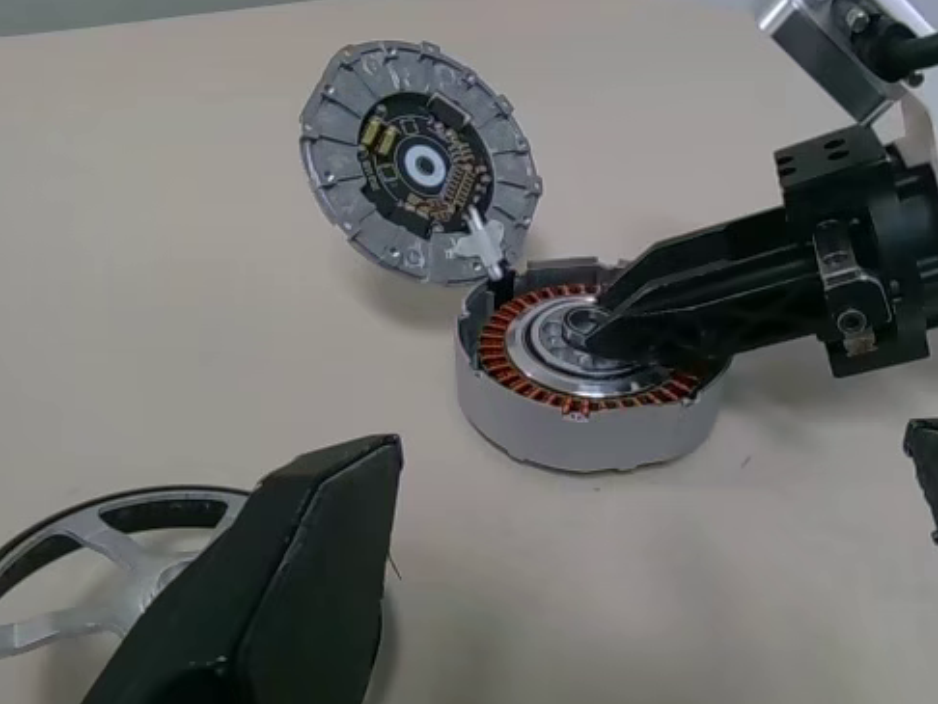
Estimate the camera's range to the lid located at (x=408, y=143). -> I'd say 24.8 centimetres.
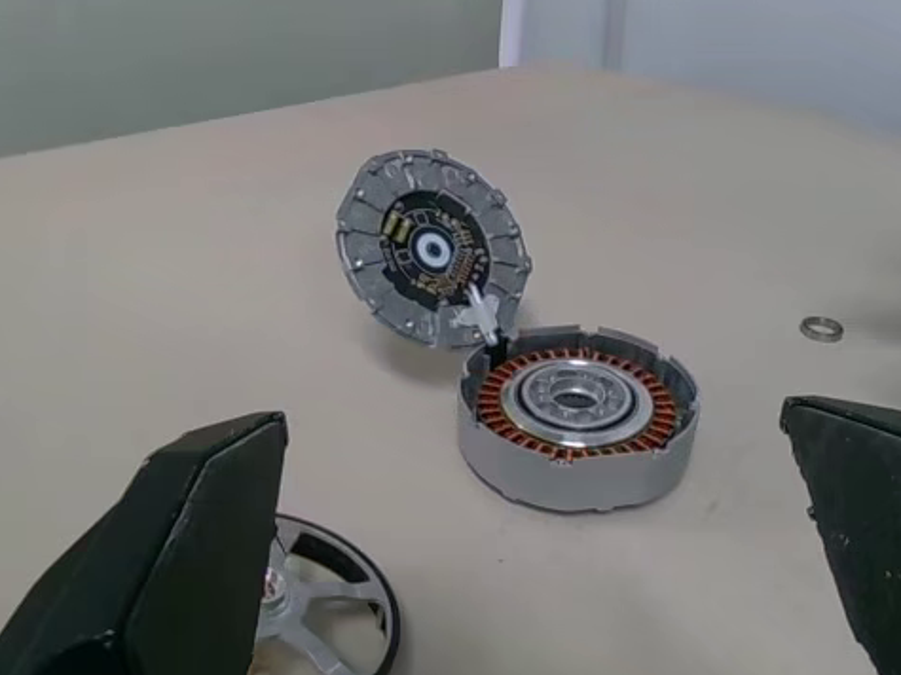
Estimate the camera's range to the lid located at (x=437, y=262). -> I'd say 29.5 centimetres.
